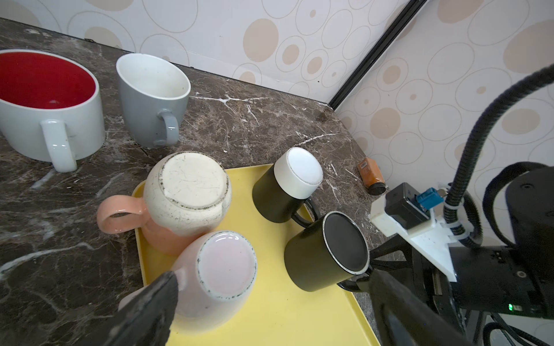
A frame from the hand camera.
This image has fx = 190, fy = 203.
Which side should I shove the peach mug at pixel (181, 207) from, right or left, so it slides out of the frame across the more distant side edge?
left
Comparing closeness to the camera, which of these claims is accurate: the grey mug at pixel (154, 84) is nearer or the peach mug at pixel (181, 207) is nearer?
the peach mug is nearer
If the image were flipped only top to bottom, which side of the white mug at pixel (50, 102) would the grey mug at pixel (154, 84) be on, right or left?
right
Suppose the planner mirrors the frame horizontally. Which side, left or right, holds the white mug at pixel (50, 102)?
right
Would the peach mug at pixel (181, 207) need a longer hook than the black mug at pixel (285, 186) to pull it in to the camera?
no
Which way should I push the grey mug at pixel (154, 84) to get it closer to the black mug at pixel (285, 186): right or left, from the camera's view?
right
